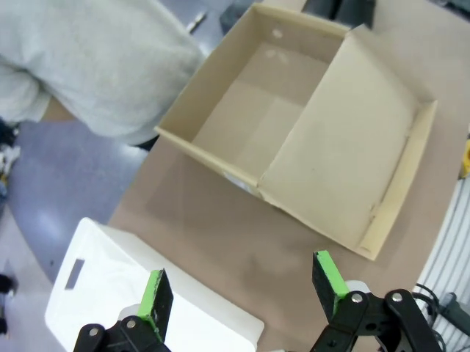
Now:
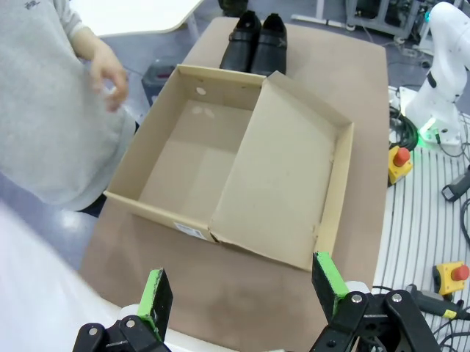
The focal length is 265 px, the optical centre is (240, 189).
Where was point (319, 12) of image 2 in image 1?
out of view
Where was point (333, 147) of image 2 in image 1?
[410, 121]
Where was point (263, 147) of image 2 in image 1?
[335, 105]
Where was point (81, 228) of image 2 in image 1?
[137, 158]
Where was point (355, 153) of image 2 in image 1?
[433, 134]
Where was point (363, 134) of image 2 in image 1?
[444, 116]
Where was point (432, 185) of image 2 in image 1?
out of view
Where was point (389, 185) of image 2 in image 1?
[459, 177]
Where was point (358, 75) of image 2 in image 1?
[447, 51]
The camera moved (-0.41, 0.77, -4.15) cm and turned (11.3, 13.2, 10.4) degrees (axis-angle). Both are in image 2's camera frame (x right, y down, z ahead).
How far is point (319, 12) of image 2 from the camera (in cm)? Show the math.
Same point in image 1: out of view, so can't triangulate
Depth by eye: about 198.2 cm
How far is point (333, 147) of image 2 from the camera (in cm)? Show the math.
Same point in image 1: (410, 121)
Lens distortion: too large to triangulate
Depth by eye: about 53.6 cm
